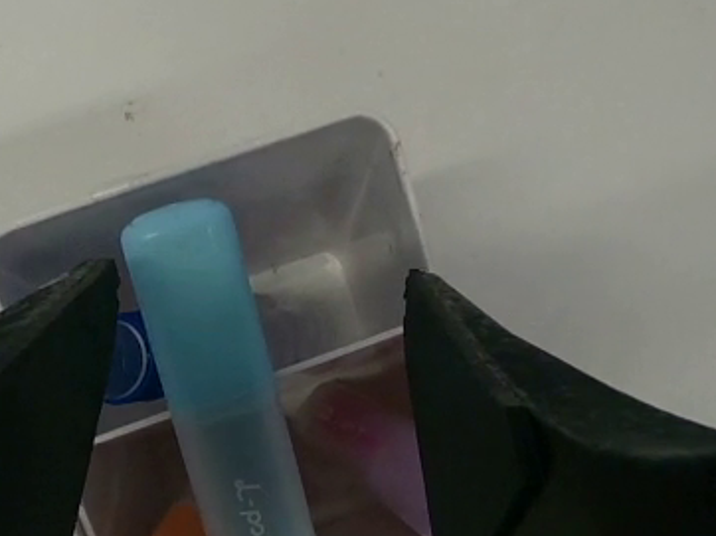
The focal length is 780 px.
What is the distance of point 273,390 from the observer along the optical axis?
0.562 ft

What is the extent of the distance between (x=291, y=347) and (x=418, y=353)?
0.544ft

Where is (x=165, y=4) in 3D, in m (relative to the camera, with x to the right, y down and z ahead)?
(-0.082, -0.111, 0.315)

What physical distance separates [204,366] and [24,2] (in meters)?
0.226

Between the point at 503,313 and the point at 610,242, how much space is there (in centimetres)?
5.2

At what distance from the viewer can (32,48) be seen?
0.306 m

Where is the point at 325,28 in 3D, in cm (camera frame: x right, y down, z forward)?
(-1.4, -10.1, 32.0)

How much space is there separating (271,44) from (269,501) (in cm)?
20.5

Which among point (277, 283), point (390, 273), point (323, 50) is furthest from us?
point (323, 50)

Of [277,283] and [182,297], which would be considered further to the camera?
[277,283]

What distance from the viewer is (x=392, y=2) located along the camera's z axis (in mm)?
325

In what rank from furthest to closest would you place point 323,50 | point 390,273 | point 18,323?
point 323,50 → point 390,273 → point 18,323

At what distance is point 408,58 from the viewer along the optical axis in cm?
32.1

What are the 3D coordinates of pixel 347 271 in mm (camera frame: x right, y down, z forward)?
(-5, 1, 296)

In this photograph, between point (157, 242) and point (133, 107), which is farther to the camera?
point (133, 107)

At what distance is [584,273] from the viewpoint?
0.311 meters

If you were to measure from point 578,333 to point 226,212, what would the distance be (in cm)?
18.6

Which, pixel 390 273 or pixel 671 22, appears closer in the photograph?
pixel 390 273

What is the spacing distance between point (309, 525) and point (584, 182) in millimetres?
196

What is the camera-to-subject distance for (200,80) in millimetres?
311

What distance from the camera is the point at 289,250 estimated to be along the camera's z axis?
28.6 cm

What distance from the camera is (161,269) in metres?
0.158

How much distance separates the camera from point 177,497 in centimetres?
21.2
